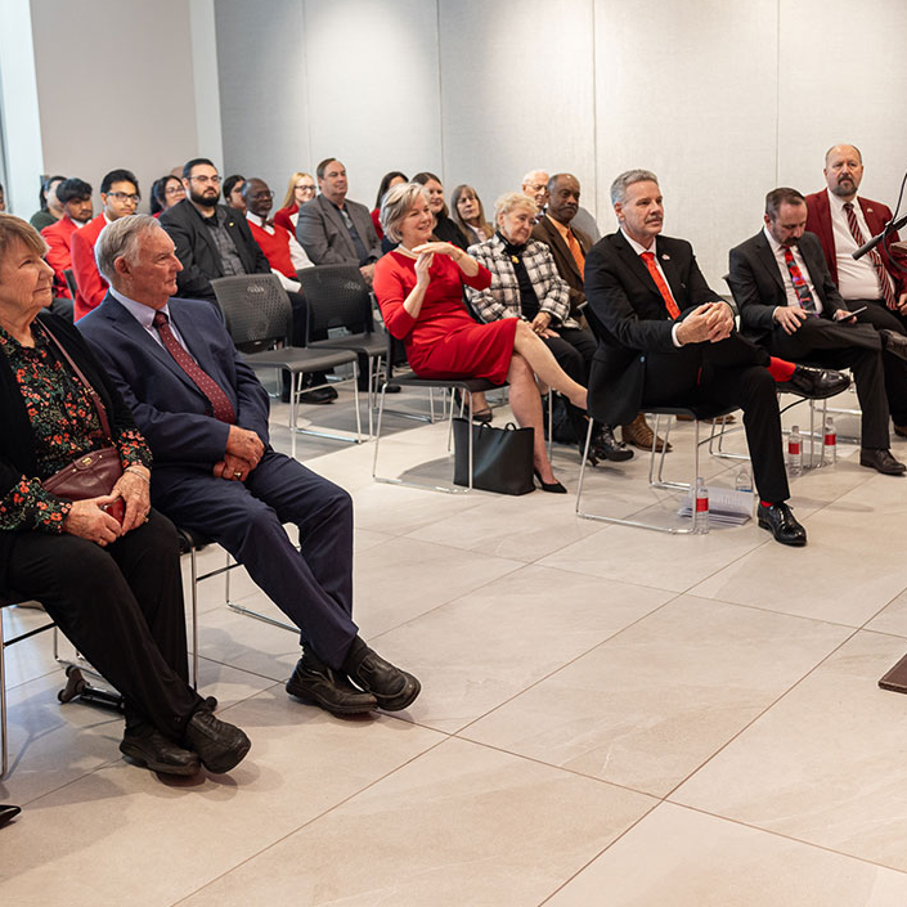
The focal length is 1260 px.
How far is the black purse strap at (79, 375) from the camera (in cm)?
323.0
